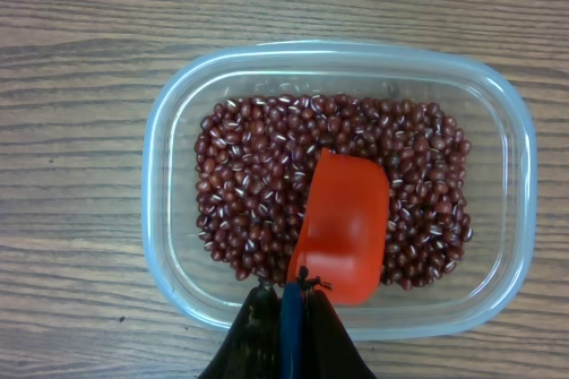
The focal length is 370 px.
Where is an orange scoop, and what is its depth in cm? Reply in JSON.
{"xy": [341, 243], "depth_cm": 13.5}
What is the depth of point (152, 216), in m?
0.142
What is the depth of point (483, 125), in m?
0.220
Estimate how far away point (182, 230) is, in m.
0.214
